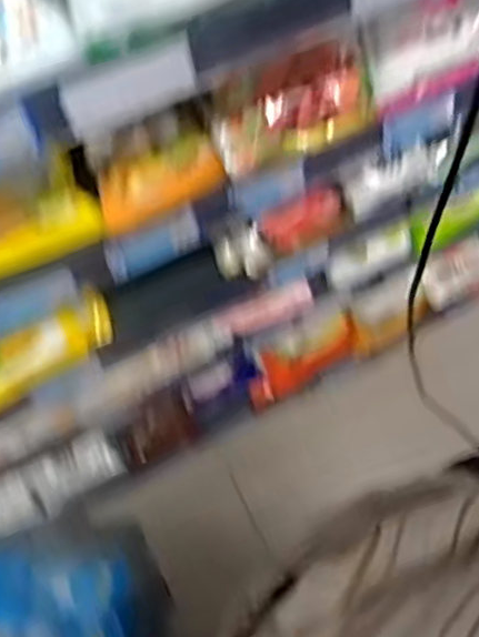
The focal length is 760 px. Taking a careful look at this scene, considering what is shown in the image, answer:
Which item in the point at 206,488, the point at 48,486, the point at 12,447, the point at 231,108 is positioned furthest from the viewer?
the point at 206,488

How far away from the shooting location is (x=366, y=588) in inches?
16.64

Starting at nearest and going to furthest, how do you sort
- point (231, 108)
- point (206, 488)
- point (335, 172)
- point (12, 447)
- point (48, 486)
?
point (231, 108), point (335, 172), point (12, 447), point (48, 486), point (206, 488)

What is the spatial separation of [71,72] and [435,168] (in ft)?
1.94

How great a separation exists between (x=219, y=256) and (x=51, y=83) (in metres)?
0.45

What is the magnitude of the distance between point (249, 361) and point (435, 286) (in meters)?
0.36

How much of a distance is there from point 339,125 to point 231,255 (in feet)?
0.81

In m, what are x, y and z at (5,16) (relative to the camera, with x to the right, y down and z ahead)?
(-0.135, -0.175, 0.441)

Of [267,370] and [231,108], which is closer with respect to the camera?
[231,108]

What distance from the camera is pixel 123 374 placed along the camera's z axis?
1.00 meters

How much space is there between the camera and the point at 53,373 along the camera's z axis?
0.83m

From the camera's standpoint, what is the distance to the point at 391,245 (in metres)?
1.20

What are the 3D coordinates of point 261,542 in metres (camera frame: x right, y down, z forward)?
(0.042, 0.411, 1.429)

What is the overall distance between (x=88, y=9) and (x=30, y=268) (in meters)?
0.29

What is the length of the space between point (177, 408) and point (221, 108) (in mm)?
721

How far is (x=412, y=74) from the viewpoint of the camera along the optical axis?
2.310ft

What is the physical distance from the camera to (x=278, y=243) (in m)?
0.90

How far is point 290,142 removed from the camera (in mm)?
687

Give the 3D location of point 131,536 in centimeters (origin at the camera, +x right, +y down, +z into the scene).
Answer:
(-10.8, 21.9, 78.8)

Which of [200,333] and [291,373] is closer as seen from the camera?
[200,333]

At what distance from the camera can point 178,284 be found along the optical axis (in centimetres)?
102.7

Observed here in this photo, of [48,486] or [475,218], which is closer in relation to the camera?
[475,218]

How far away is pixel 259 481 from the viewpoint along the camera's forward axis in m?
1.45
